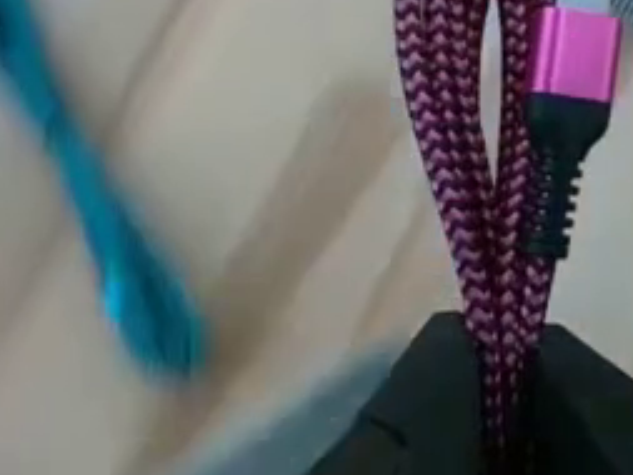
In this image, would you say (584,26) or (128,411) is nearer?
(584,26)

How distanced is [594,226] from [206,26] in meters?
0.140

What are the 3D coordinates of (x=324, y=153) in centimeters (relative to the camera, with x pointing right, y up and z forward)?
(0.3, 2.7, 26.1)

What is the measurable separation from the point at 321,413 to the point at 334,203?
0.216ft

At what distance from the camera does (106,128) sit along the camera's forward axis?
0.268 meters

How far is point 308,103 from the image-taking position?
0.262 m

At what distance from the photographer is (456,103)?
0.101 meters

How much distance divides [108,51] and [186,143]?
0.129ft

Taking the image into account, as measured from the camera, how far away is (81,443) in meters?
0.263

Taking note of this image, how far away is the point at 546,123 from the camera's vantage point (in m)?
0.094

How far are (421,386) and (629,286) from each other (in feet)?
0.611

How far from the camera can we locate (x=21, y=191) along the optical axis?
0.270m

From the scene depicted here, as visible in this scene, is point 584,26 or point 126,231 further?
point 126,231

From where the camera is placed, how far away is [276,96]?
263 millimetres

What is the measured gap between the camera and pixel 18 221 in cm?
26.9

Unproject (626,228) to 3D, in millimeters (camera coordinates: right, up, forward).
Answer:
(100, 3, 249)
